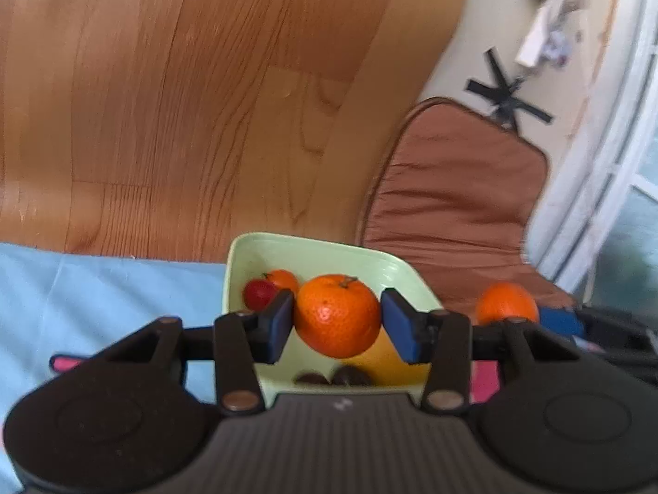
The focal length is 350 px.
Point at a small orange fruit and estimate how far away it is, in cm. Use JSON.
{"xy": [338, 313], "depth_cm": 14.0}
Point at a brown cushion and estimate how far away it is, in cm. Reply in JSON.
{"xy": [451, 199], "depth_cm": 47.4}
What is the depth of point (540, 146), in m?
0.546
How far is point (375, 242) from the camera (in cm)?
44.7
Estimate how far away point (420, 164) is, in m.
0.426
